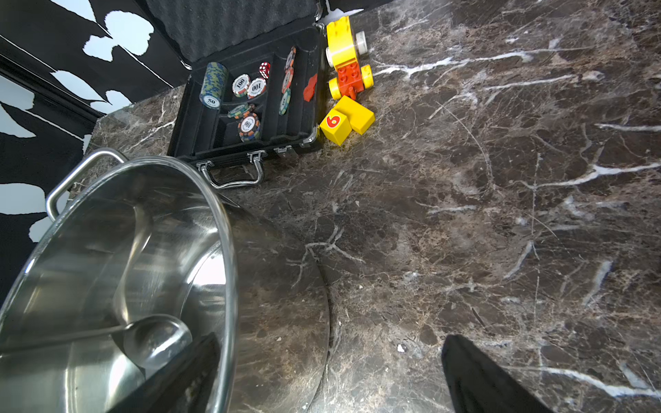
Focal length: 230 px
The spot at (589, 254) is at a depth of 0.203 m.
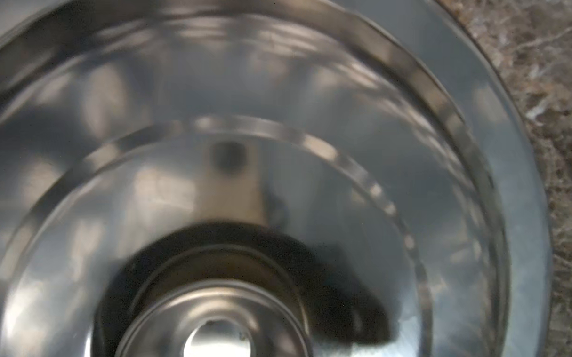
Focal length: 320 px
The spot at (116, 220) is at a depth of 0.101 m.
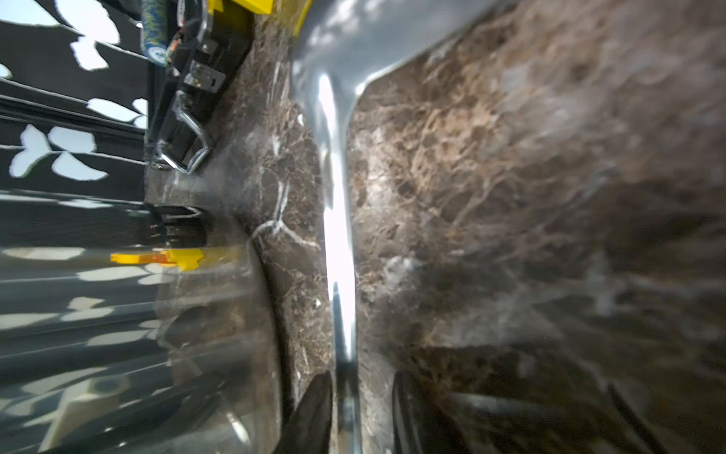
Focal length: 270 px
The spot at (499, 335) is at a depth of 0.073 m.
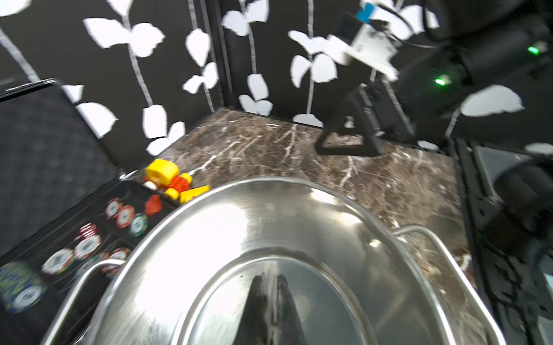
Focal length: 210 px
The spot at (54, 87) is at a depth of 0.351 m.
